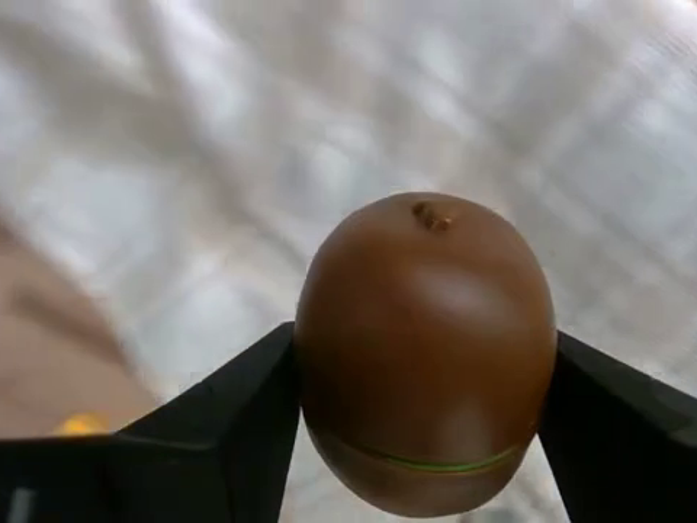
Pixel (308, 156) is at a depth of 0.172 metres.
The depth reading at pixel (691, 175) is 0.140 metres.
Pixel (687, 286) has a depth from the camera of 0.154 metres.
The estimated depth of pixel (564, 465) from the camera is 0.082 metres.
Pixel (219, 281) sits 0.209 metres from the camera.
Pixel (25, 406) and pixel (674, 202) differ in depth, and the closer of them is pixel (674, 202).
